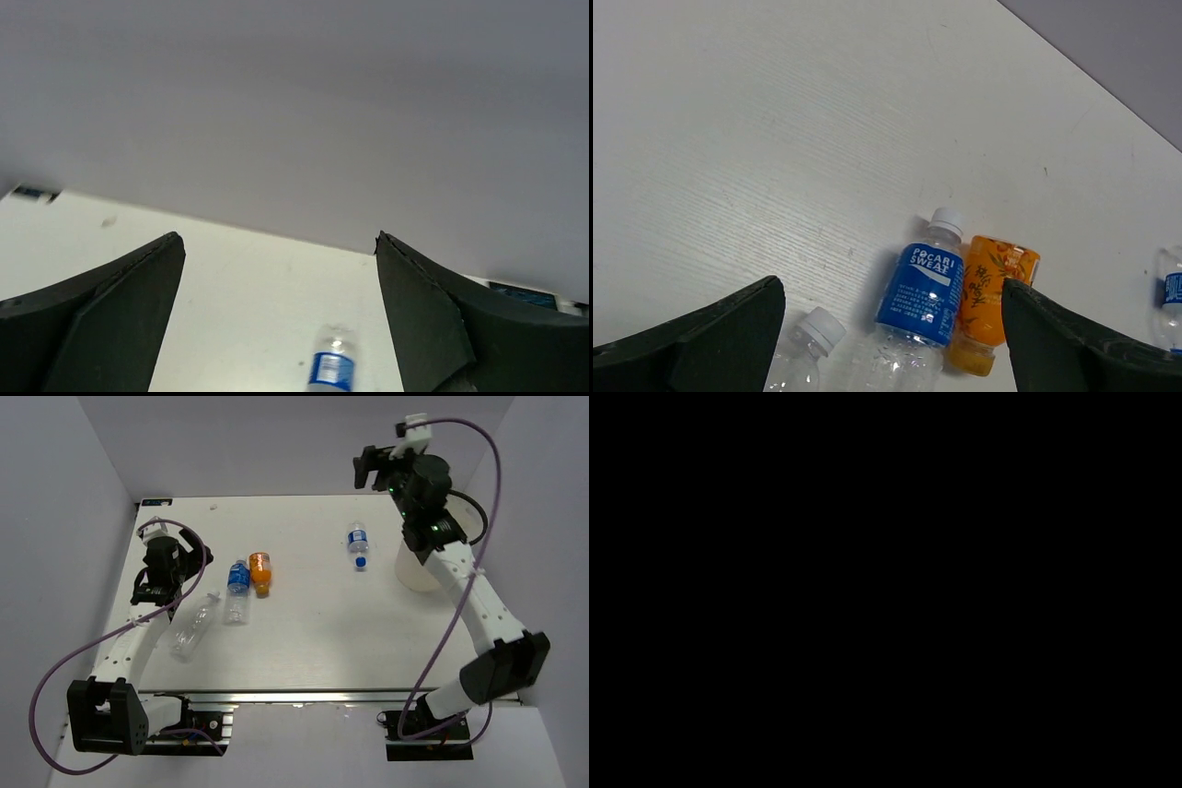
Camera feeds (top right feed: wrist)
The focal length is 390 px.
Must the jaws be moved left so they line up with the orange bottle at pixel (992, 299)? No
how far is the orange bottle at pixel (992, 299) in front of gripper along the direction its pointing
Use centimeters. To be level with the orange bottle at pixel (992, 299), the gripper must still advance 8.8 cm.
